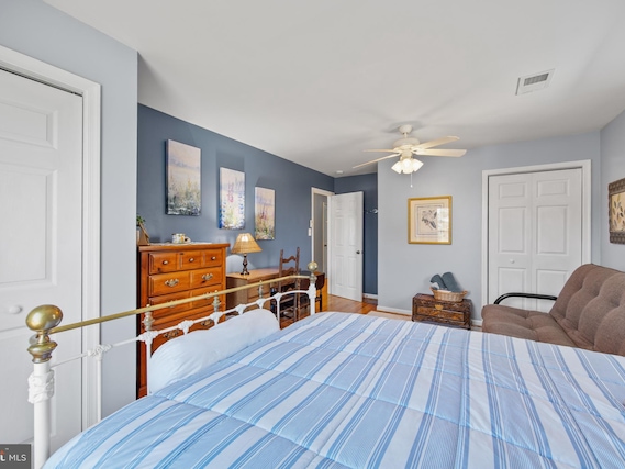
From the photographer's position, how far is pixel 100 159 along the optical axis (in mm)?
1590

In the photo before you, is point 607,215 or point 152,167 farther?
point 607,215

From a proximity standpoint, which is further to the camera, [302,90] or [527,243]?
[527,243]

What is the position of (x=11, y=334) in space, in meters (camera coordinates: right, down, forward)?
(-1.46, 0.49, 1.33)

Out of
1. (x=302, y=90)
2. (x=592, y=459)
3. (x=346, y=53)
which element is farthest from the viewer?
(x=302, y=90)

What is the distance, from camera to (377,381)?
41.8 inches

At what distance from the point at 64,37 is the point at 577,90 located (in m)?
3.55

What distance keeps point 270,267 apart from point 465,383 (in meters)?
3.22

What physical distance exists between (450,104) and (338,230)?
3.17 metres

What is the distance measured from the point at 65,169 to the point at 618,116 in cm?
455

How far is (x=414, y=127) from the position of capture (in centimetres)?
307

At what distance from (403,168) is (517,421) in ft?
8.24

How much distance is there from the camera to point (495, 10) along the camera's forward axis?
4.82 ft

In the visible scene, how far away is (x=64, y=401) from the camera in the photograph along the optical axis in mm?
1480

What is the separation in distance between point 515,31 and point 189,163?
2.77m

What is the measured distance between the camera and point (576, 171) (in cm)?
339

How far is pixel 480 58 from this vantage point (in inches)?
73.6

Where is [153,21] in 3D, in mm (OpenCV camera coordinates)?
(-879, -1173, 1531)

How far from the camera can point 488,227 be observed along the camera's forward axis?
12.4 ft

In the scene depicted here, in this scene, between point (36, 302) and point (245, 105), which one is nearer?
point (36, 302)

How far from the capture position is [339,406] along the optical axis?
0.90m

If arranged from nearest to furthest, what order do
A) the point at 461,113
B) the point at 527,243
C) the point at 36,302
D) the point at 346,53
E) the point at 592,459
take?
the point at 592,459
the point at 36,302
the point at 346,53
the point at 461,113
the point at 527,243

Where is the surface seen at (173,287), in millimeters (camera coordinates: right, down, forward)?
(-1085, 410, 2162)
